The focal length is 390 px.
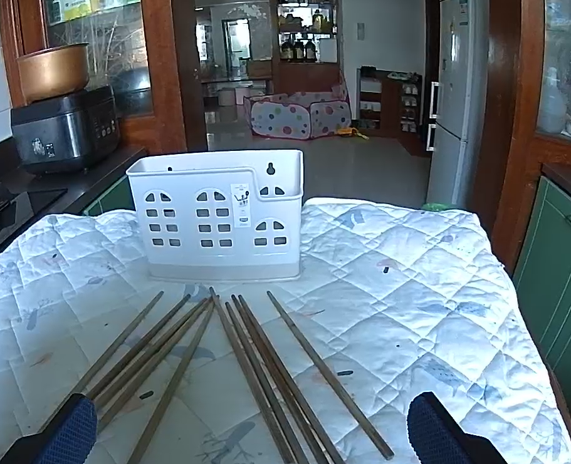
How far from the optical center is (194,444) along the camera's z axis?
0.856 ft

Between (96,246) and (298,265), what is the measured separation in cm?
31.7

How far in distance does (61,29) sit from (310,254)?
4.028 ft

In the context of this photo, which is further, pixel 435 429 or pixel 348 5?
pixel 348 5

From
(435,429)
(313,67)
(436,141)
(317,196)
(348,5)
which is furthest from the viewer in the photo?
(313,67)

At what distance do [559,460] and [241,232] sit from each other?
400 millimetres

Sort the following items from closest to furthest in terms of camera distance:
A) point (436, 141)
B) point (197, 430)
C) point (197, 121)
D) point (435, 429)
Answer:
point (435, 429)
point (197, 430)
point (197, 121)
point (436, 141)

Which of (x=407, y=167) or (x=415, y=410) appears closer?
(x=415, y=410)

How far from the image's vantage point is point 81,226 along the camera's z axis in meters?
0.603

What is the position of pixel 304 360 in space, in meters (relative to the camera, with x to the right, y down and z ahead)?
(0.019, 0.119, 0.345)

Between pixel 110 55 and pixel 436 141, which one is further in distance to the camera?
pixel 436 141

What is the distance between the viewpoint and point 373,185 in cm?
293.8

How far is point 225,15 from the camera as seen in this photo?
4.517 m

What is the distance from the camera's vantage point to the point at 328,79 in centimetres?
457.8

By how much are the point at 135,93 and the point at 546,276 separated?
149.9 centimetres

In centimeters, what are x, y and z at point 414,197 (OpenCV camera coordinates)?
(94.8, -27.1, 273.2)

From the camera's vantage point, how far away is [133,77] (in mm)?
1151

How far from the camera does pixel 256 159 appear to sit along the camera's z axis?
0.452 m

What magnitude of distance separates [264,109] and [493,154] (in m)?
3.148

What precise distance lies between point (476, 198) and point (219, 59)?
14.283 feet

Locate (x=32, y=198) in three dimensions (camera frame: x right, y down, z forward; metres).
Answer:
(-0.632, -0.106, 0.827)

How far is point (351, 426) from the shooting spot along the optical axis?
0.912 feet

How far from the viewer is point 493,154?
50.34 inches
